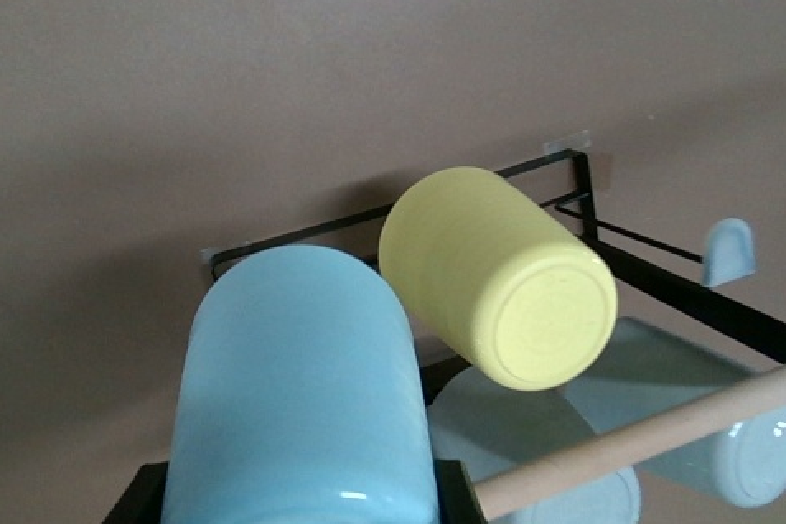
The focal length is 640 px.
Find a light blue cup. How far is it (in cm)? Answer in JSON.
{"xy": [300, 519], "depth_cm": 11.4}
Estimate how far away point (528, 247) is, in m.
0.244
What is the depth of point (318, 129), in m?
0.353
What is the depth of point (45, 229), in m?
0.332
